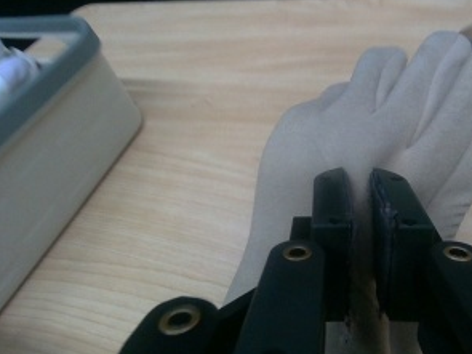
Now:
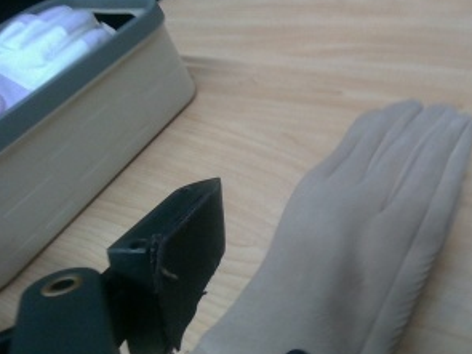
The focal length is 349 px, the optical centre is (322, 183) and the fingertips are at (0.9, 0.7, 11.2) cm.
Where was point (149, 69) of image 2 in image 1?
[90, 103]
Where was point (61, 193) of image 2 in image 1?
[2, 260]
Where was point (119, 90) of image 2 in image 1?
[58, 131]
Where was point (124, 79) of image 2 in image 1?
[62, 118]
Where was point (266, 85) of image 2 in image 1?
[222, 106]
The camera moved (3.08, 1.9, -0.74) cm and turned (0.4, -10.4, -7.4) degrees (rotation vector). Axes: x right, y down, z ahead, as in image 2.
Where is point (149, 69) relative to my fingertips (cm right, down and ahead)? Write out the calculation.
In image 1: (90, 103)
Lens distortion: small
Without the rotation = (90, 103) rotated by (-0.4, 10.4, 7.4) degrees = (183, 90)
Parallax in x = 183 − 149 = 34 px
Pixels from centre = 183 − 322 = -139 px
Depth = (focal length × move right − pixels from centre × move ahead) / parallax = (349 × 3.08 − (-139) × (-0.74)) / 34 = (1074.92 − 102.86) / 34 = 972.06 / 34 = 28.6 cm
Right of the camera ≈ -14.3 cm
Down from the camera ≈ -9.5 cm
From the fingertips = (right, down, depth) − fingertips = (-14.3, -9.5, 28.6) − (0.9, 0.7, 11.2) = (-15.2, -10.2, 17.4) cm
Is that point where the fingertips would close? no
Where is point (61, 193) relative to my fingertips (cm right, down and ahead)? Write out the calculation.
In image 1: (2, 260)
Lens distortion: small
Without the rotation = (2, 260) rotated by (-0.4, 10.4, 7.4) degrees = (97, 220)
Parallax in x = 97 − 61 = 36 px
Pixels from centre = 97 − 322 = -225 px
Depth = (focal length × move right − pixels from centre × move ahead) / parallax = (349 × 3.08 − (-225) × (-0.74)) / 36 = (1074.92 − 166.5) / 36 = 908.42 / 36 = 25.2 cm
Right of the camera ≈ -19.1 cm
Down from the camera ≈ 0.7 cm
From the fingertips = (right, down, depth) − fingertips = (-19.1, 0.7, 25.2) − (0.9, 0.7, 11.2) = (-20.0, 0.0, 14.0) cm
Is that point where the fingertips would close? no
